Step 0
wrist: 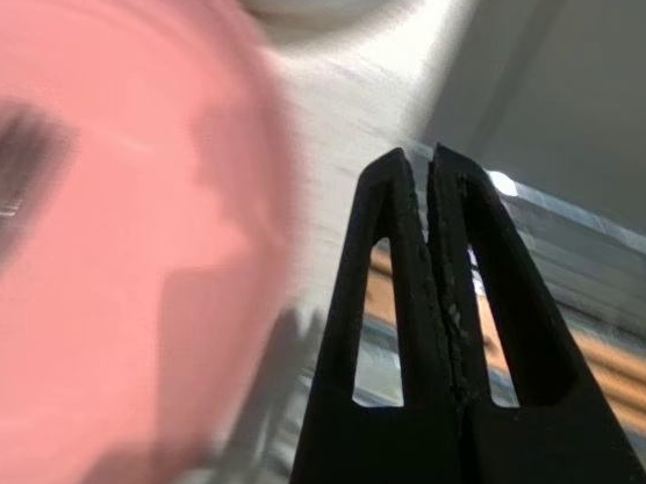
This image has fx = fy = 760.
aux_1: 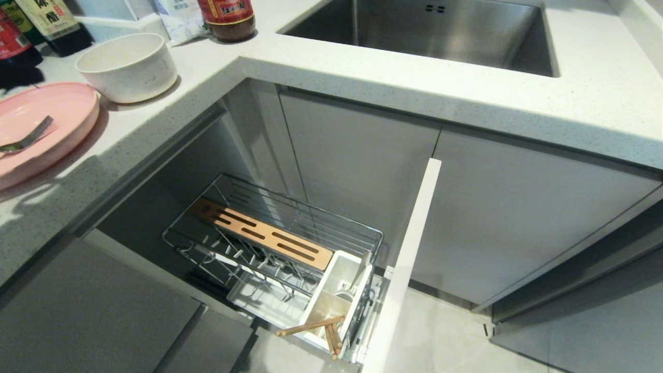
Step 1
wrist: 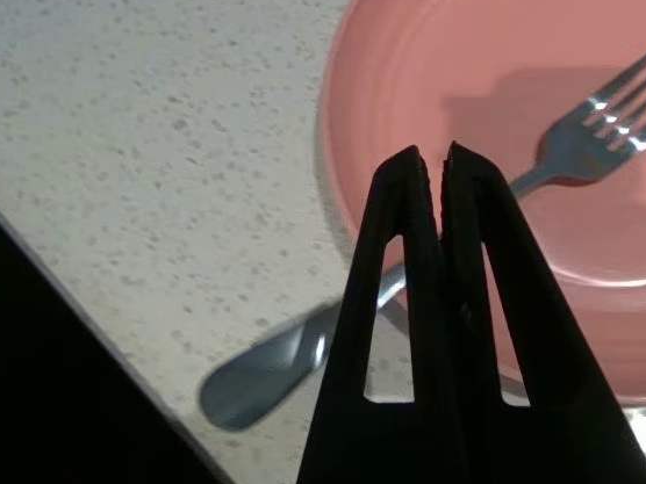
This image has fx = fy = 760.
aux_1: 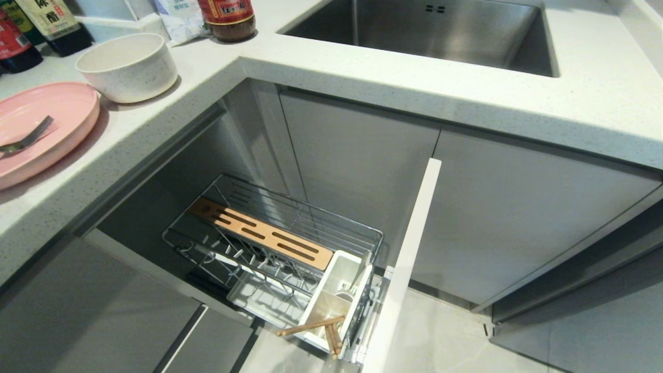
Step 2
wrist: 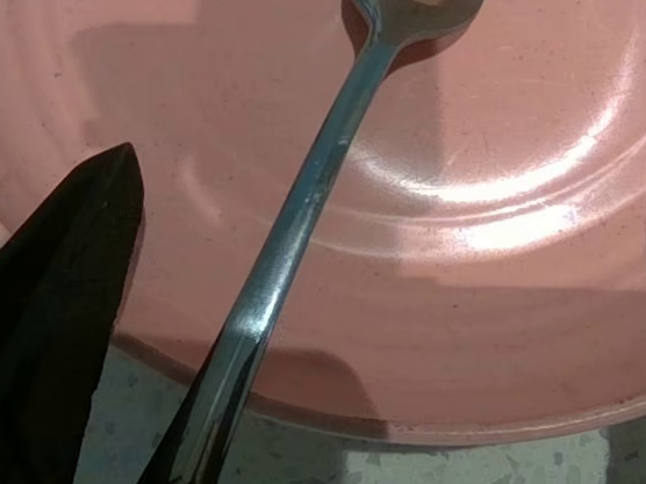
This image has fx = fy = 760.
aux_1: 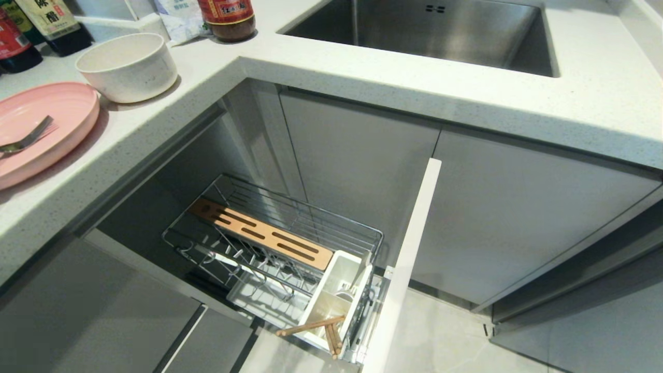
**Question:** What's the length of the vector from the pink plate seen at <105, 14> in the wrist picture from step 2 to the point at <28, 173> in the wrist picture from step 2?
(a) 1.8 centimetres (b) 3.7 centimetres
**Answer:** (b)

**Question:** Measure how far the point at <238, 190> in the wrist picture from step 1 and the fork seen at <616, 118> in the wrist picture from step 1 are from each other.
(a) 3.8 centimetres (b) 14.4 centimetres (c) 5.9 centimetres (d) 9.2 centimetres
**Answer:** (b)

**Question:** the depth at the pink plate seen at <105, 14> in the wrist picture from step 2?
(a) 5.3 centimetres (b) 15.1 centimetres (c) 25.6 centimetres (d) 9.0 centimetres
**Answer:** (b)

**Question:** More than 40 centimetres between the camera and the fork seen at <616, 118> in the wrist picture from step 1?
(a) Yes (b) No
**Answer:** (b)

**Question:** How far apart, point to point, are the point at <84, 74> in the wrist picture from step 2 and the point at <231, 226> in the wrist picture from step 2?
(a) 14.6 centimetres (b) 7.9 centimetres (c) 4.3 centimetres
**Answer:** (c)

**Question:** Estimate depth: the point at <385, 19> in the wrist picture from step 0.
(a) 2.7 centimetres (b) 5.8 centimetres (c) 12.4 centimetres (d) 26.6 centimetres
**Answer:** (d)

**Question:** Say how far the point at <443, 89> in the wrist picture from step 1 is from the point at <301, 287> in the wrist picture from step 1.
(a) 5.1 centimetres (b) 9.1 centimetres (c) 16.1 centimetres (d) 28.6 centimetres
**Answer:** (b)

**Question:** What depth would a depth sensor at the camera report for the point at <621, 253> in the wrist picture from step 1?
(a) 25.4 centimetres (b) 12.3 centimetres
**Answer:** (a)

